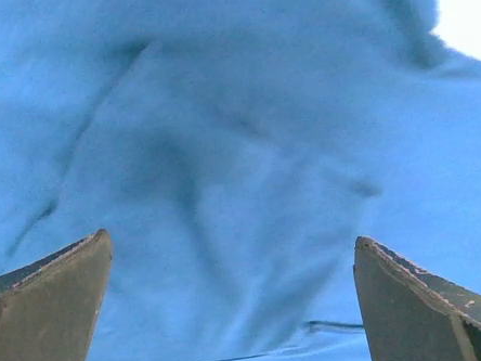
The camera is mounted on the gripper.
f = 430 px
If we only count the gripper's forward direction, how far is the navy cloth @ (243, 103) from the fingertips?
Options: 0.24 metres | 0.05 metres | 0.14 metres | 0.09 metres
0.09 metres
